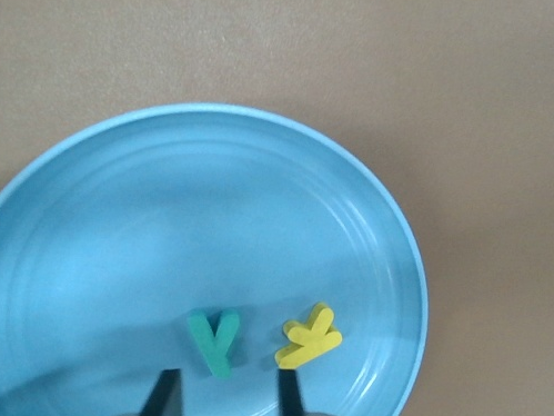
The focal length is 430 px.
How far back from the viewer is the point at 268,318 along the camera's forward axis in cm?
19.7

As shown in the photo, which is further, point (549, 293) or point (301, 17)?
point (549, 293)

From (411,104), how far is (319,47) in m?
0.05

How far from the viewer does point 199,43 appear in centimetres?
17.5

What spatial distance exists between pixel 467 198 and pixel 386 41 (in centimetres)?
8.5

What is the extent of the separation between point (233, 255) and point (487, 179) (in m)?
0.13

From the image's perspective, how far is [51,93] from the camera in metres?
0.17

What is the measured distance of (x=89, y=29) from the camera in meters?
0.17

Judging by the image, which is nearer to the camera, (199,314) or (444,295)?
(199,314)

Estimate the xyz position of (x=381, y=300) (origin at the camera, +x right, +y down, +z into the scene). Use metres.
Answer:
(0.048, 0.043, 0.201)

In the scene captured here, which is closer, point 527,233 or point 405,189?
point 405,189

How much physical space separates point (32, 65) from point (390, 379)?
206 millimetres

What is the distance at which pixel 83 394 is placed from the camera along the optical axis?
0.18m

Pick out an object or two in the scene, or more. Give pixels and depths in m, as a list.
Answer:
- blue plate [174,216]: 0.179 m

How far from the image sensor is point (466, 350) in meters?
0.23

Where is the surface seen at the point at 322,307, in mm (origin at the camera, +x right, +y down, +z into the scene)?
(21, 46, 199)

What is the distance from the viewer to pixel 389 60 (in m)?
0.20

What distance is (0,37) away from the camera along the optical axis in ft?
0.52
